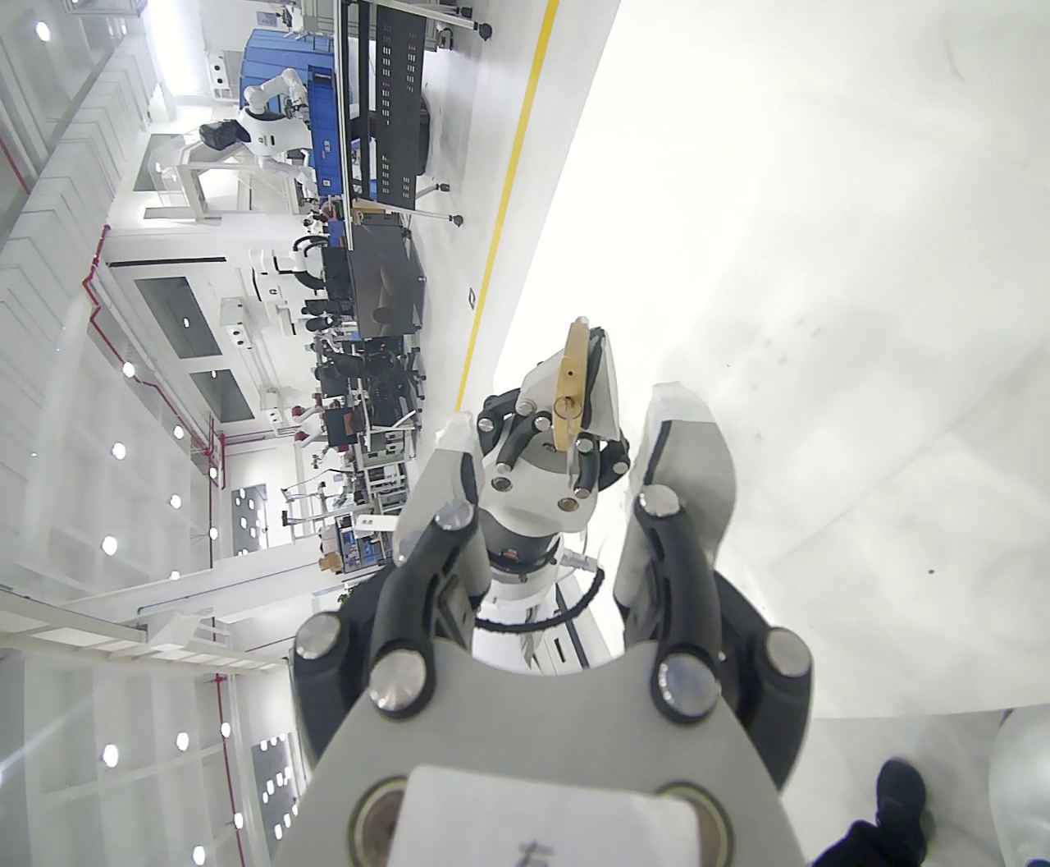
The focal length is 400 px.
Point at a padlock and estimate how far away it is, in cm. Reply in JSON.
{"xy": [572, 373], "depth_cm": 16.1}
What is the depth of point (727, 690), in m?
0.065
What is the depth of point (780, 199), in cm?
26.1
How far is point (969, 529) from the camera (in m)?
0.207
